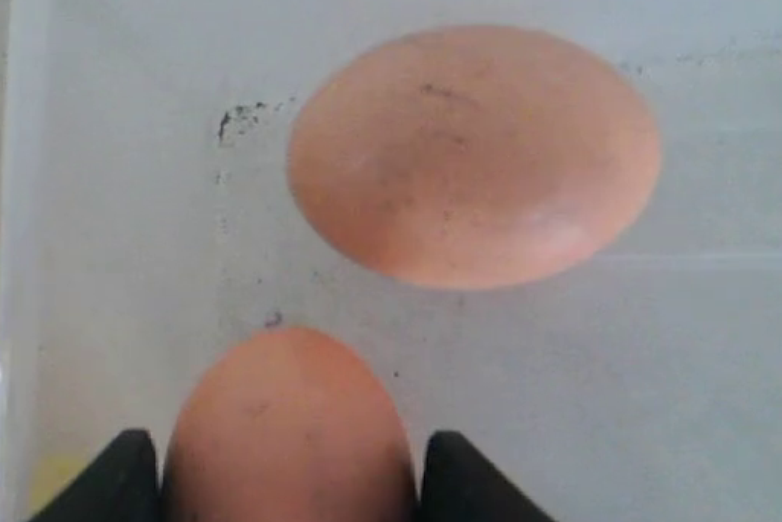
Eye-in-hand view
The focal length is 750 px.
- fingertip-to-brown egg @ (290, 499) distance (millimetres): 17
